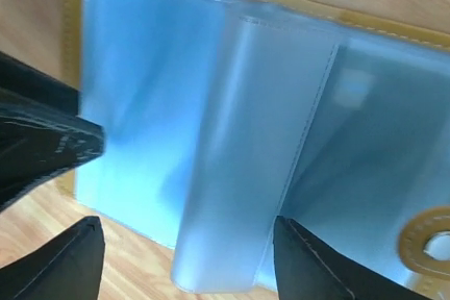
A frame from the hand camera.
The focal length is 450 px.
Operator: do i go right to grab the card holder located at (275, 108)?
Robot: yes
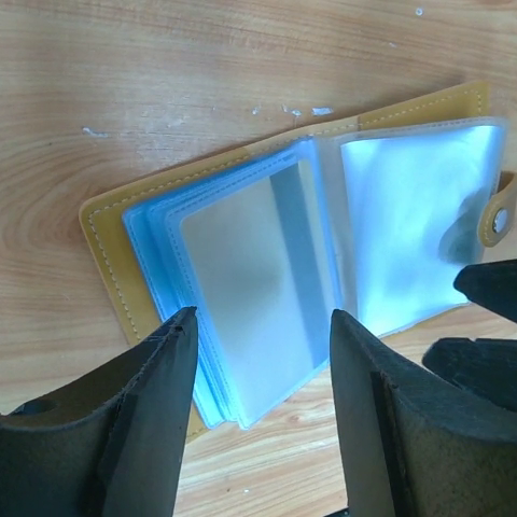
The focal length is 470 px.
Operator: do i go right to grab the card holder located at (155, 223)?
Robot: no
